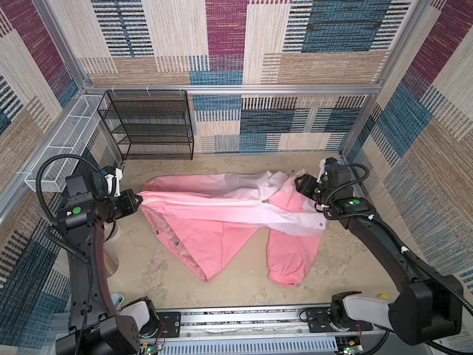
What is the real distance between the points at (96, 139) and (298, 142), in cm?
97.6
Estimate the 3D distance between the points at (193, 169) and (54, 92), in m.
0.628
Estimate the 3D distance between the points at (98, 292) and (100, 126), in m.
0.866
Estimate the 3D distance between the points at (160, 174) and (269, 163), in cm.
54.8
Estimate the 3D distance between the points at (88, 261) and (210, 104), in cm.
80.3
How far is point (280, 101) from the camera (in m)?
1.035
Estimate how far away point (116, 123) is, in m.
1.103
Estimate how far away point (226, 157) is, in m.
1.215
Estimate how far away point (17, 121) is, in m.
0.651
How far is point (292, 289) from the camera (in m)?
0.810
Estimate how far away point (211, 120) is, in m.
1.110
